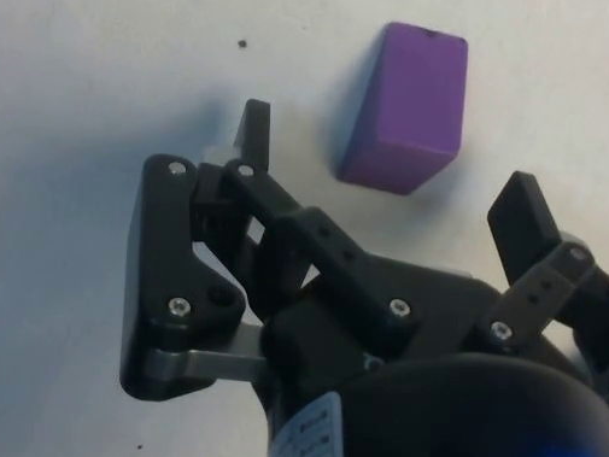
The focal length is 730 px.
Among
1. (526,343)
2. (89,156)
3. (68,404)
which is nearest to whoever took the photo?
(526,343)

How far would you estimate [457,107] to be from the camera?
23.8cm

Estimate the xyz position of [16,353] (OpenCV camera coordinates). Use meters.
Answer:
(-0.116, 0.050, 0.290)

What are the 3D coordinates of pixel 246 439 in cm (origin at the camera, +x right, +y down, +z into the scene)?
(-2.6, 9.6, 32.9)

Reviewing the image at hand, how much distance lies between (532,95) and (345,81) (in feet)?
0.219

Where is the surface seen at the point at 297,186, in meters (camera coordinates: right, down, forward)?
(-0.003, -0.015, 0.269)

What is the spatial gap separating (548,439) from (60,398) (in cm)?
24.3

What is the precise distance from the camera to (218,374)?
146 mm

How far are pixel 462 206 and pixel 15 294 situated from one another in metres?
0.174

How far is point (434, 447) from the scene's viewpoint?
0.105 meters

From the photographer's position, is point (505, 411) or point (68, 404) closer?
point (505, 411)

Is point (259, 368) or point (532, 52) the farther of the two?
point (532, 52)

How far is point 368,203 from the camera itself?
10.85 inches

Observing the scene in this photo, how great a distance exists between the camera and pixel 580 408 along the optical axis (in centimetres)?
11.7

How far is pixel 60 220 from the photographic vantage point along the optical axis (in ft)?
0.865

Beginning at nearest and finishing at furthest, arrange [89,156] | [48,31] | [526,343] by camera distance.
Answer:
1. [526,343]
2. [48,31]
3. [89,156]

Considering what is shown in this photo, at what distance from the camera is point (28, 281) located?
27.4cm

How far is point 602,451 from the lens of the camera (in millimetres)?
111

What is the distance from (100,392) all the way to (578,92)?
219mm

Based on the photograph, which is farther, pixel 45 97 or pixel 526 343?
pixel 45 97

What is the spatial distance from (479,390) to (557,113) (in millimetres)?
179

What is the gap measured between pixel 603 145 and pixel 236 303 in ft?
0.602

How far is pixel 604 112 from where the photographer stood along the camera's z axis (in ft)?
0.884
